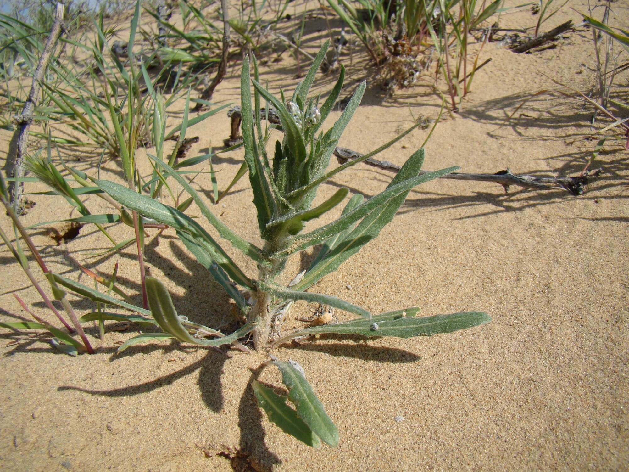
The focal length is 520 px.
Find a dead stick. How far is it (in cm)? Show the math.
Position in the image: (385, 164)
Endpoints: (232, 126), (581, 189)
Size in the image = √((581 − 232)² + (189 − 126)²) = 355 px
Real size ≈ 22.3 cm
Depth = focal length × real size ÷ size in the image = 520 × 22.3 ÷ 355 = 32.7 cm
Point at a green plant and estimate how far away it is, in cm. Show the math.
Position in the image: (283, 241)
Endpoints: (271, 420), (324, 46)
Size in the image = √((324 − 271)² + (420 − 46)²) = 378 px
Real size ≈ 17.8 cm
Depth = focal length × real size ÷ size in the image = 520 × 17.8 ÷ 378 = 24.5 cm
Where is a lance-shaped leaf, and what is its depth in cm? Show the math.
Position in the image: (398, 324)
Endpoints: (273, 343), (490, 319)
Size in the image = √((490 − 273)² + (343 − 319)²) = 218 px
Real size ≈ 10.6 cm
Depth = focal length × real size ÷ size in the image = 520 × 10.6 ÷ 218 = 25.3 cm
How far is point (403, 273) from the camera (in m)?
0.299
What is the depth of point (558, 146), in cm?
36.1
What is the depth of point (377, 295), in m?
0.290
